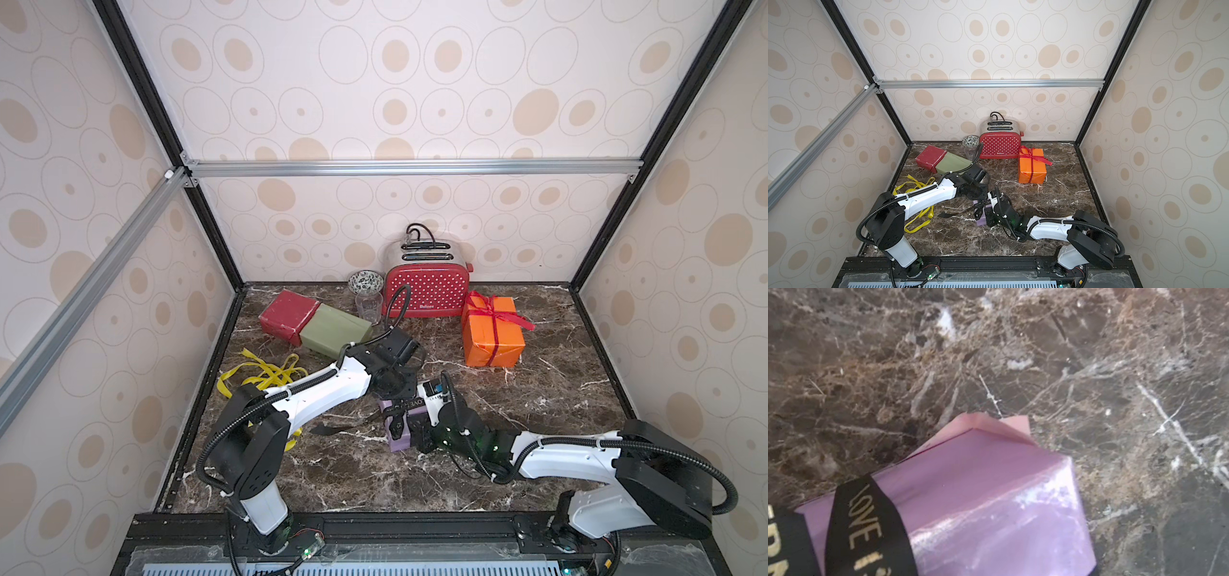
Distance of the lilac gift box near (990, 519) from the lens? 0.107 m
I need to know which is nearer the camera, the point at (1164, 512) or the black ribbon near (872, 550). the black ribbon near (872, 550)
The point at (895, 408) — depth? 0.167 m
